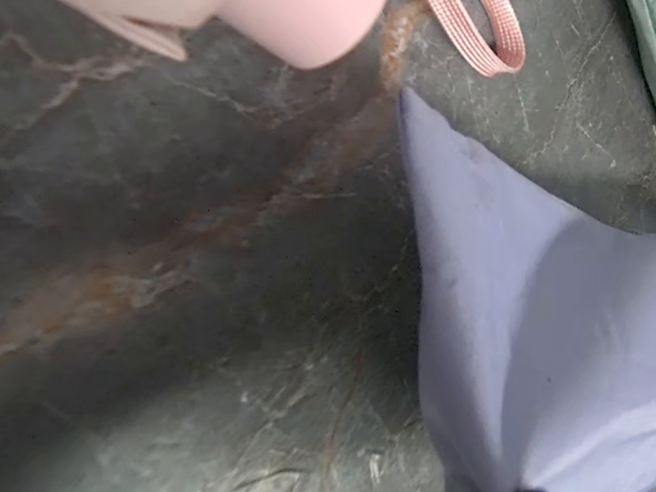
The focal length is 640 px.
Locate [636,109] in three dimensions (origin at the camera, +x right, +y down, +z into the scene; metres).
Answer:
(0.121, -0.050, 0.229)

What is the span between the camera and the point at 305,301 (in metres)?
0.136

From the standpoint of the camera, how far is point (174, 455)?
0.400 feet

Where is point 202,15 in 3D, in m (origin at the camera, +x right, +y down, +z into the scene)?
(-0.016, -0.029, 0.091)

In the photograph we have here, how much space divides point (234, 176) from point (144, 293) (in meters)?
0.024

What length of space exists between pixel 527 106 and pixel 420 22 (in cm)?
4.9

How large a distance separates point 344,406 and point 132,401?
1.76 inches

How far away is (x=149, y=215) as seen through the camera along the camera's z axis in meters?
0.116

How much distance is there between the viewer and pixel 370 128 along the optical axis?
144 millimetres

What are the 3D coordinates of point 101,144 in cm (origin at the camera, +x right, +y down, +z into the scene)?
(-3.3, -1.5, 11.1)

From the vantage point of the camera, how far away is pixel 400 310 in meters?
0.153

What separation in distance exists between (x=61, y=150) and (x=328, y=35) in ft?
0.138

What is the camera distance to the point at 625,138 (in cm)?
22.4

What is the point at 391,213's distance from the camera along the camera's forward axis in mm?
150

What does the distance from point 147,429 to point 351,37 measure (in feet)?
0.223

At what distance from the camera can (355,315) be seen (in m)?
0.145

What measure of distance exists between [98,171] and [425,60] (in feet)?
0.255

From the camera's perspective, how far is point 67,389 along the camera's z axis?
0.365 feet
